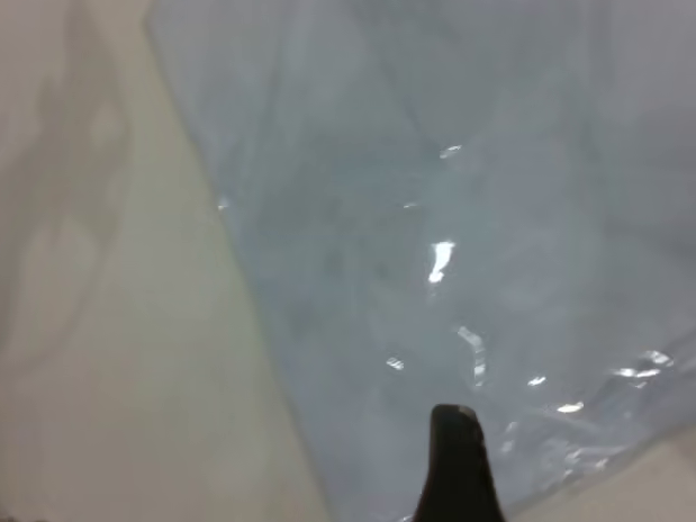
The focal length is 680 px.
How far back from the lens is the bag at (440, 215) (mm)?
That's 232mm.
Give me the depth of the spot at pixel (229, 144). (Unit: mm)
About 312mm from the camera.
